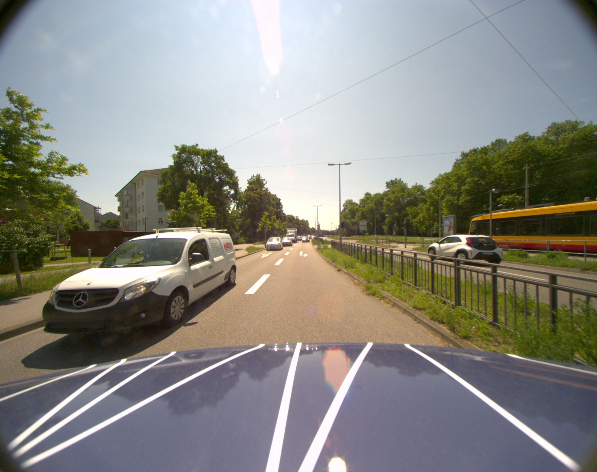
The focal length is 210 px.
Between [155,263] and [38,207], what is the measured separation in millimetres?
4646

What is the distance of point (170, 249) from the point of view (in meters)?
4.65

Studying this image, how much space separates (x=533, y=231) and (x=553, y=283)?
1414cm

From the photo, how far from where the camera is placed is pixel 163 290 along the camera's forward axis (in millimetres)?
3545

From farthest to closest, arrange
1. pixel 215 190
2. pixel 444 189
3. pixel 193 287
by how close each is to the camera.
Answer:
pixel 444 189 > pixel 215 190 > pixel 193 287

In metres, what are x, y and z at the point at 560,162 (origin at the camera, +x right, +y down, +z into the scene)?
(49.66, -14.45, 39.97)

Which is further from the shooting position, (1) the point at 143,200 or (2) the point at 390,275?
(1) the point at 143,200

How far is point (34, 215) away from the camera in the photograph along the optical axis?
6.93 m

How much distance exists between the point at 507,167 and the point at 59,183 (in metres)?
69.9

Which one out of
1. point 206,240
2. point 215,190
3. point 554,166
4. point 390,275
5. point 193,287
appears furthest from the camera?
point 554,166

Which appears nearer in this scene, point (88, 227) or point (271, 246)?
point (271, 246)

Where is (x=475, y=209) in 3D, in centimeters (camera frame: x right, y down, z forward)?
(4378, -725, 5229)

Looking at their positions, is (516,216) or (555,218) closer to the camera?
(555,218)

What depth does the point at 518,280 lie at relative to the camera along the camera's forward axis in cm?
746

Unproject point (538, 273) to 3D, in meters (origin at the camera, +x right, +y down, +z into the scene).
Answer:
(9.91, 1.47, 8.70)

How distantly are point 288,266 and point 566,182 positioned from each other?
60.5 meters

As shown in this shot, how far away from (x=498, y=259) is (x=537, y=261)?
218 centimetres

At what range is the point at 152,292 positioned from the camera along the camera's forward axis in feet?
11.2

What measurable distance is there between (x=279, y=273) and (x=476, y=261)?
31.0 feet

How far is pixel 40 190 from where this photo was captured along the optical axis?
242 inches

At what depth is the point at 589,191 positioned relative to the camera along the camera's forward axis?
37.0m

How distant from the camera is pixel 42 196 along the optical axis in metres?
6.36

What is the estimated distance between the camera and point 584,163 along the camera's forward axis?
127 ft
